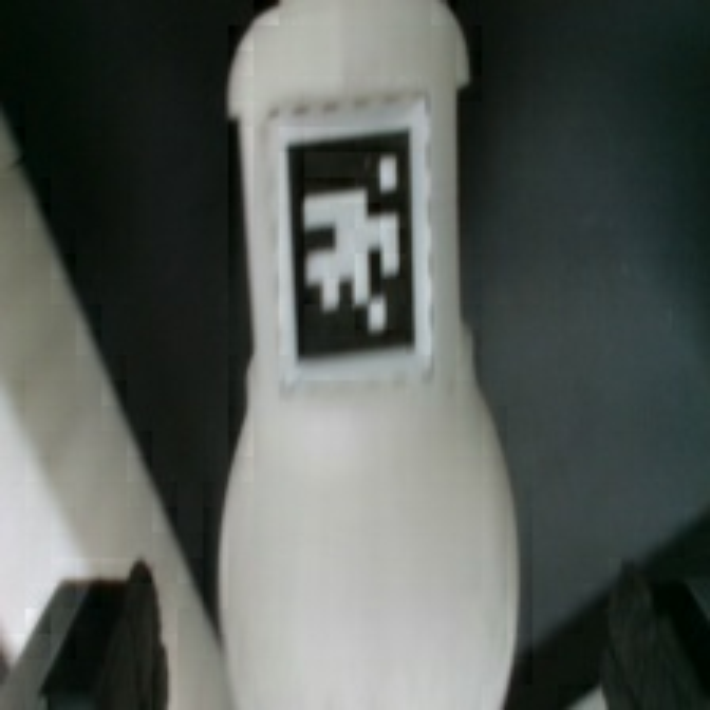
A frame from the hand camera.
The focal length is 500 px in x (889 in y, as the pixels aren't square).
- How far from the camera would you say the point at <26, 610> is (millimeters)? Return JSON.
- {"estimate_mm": 102}
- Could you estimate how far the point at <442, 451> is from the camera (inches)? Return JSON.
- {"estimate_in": 3.3}
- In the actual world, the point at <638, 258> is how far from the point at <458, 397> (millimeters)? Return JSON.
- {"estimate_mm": 71}
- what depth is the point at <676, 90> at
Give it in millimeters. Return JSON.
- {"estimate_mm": 121}
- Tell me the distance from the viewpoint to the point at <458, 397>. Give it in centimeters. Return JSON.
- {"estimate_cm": 8.6}
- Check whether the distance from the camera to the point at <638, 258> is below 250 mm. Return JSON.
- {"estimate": true}
